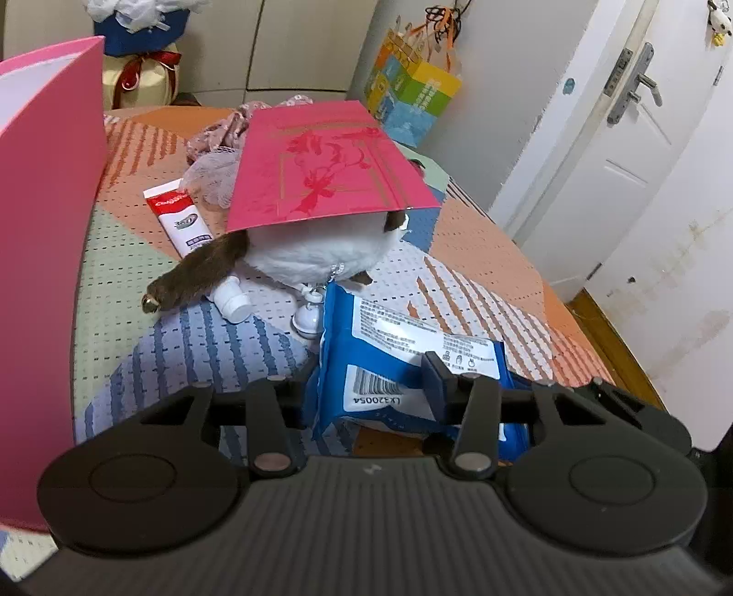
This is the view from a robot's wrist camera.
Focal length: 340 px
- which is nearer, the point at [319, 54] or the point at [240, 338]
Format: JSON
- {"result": "point at [240, 338]"}
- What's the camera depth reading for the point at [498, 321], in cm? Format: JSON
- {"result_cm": 23.6}
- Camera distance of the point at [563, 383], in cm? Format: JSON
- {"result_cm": 21.6}
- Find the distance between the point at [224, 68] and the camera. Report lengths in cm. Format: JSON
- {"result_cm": 70.7}
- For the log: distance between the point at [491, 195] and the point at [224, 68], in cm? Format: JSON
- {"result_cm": 73.7}
